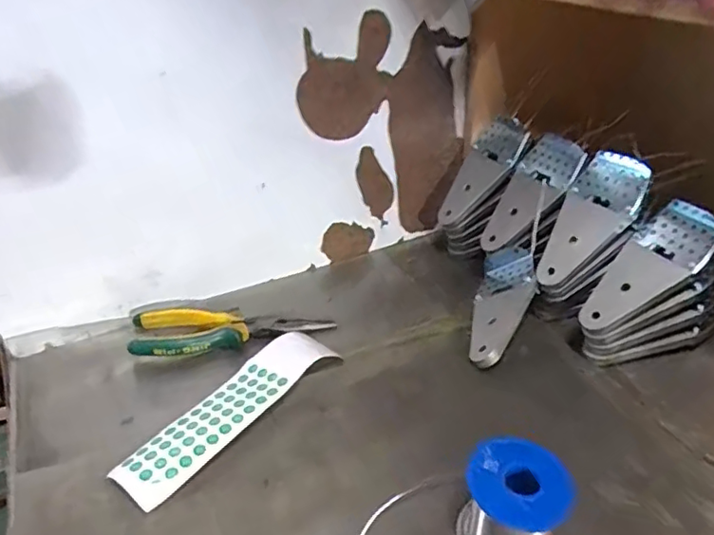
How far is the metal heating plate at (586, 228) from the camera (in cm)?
56.2
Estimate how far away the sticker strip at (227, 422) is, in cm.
49.4
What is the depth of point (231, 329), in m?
0.56
